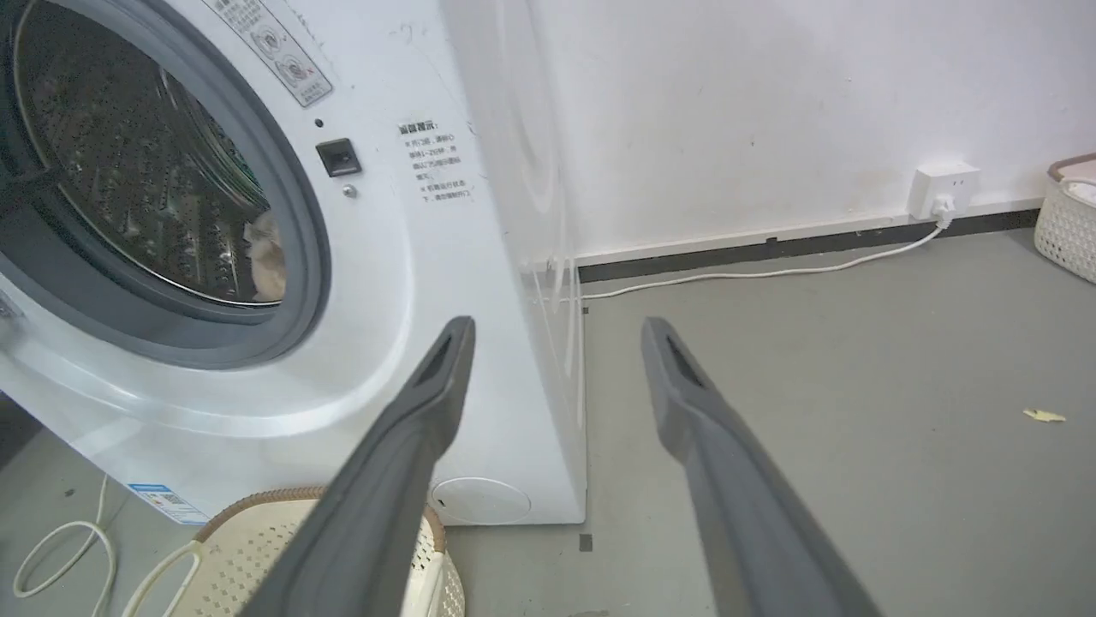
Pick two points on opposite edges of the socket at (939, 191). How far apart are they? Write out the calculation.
Physical size ~ 10.8 cm
Edges: (911, 191), (976, 191)
Apparent size = 976 - 911 = 65 px
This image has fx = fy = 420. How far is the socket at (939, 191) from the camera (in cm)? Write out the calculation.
Distance from the camera = focal length * physical size / apparent size = 420 * 10.8 / 65 = 69.8 cm
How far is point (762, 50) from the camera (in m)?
0.65
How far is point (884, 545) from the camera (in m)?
0.44
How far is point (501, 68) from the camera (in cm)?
30.5
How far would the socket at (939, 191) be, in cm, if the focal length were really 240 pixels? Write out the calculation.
Distance from the camera = focal length * physical size / apparent size = 240 * 10.8 / 65 = 39.9 cm
